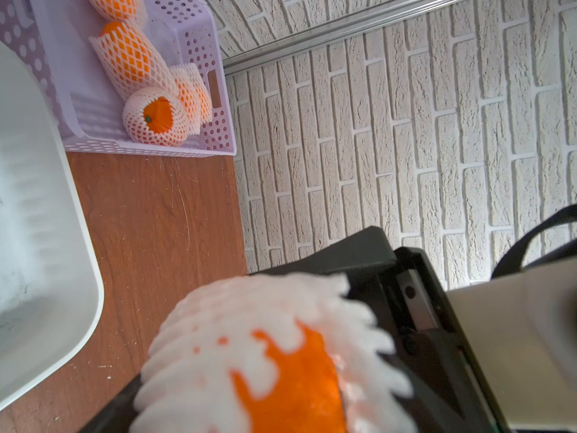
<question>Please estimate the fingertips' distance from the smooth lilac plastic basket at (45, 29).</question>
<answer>The smooth lilac plastic basket at (45, 29) is 29.0 cm away.</answer>
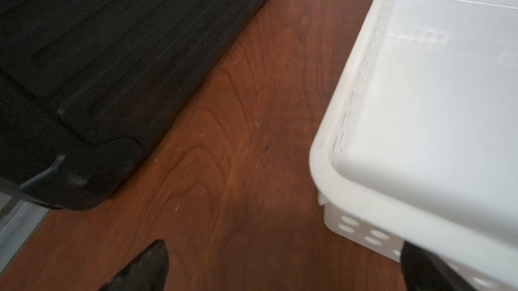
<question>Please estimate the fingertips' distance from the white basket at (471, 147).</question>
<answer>The white basket at (471, 147) is 17.0 cm away.</answer>
